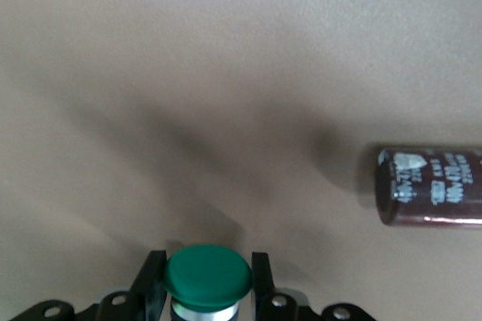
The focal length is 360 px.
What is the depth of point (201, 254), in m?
0.155
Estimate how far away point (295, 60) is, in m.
0.138
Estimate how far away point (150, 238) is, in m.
0.171
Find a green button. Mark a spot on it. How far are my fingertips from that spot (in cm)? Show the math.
Where the fingertips would meet: at (210, 274), depth ≈ 16.4 cm
Green button: at (208, 277), depth ≈ 14.6 cm
Ahead = object depth - fingertip depth = 14.6 - 16.4 = -1.8 cm
Right of the fingertips ≈ 0.0 cm
Down from the fingertips ≈ -0.5 cm
Straight-line distance = sqrt(ahead^2 + right^2 + down^2) = sqrt((-1.8)^2 + 0.0^2 + (-0.5)^2) = 1.9 cm
